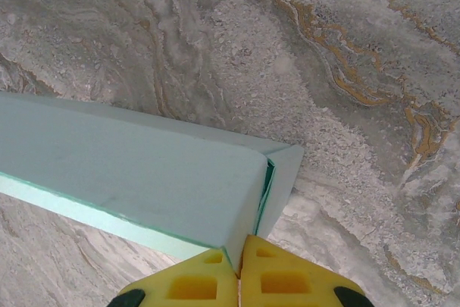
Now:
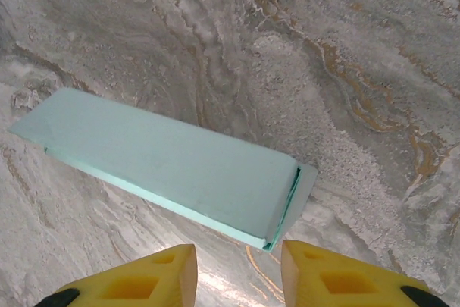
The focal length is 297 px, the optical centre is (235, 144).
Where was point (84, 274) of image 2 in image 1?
[55, 284]
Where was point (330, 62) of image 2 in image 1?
[305, 25]
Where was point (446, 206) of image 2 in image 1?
[451, 191]
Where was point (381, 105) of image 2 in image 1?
[369, 73]
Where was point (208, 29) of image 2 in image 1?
out of view
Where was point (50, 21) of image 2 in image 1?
out of view
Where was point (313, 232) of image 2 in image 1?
[296, 228]
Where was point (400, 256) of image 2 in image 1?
[398, 252]
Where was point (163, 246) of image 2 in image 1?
[133, 251]
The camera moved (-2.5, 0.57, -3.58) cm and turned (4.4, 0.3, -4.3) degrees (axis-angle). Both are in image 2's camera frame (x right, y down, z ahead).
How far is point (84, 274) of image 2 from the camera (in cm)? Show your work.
In image 1: (55, 284)
Lens distortion: small
Corrected for the turn = (55, 284) rotated by (-4.4, -0.3, 4.3) degrees = (35, 299)
Disparity in x = 35 − 84 = -49 px
Pixels from centre = 35 − 235 = -200 px
Depth = (focal length × move right − pixels from centre × move ahead) ÷ disparity = (297 × (-2.5) − (-200) × (-3.58)) ÷ (-49) = (-742.5 − 716) ÷ (-49) = -1458.5 ÷ (-49) = 29.8 cm
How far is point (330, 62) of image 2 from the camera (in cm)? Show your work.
In image 1: (305, 25)
Lens distortion: small
Corrected for the turn = (305, 25) rotated by (-4.4, -0.3, 4.3) degrees = (309, 56)
Disparity in x = 309 − 330 = -21 px
Pixels from centre = 309 − 235 = 74 px
Depth = (focal length × move right − pixels from centre × move ahead) ÷ disparity = (297 × (-2.5) − 74 × (-3.58)) ÷ (-21) = (-742.5 − (-264.92)) ÷ (-21) = -477.58 ÷ (-21) = 22.7 cm
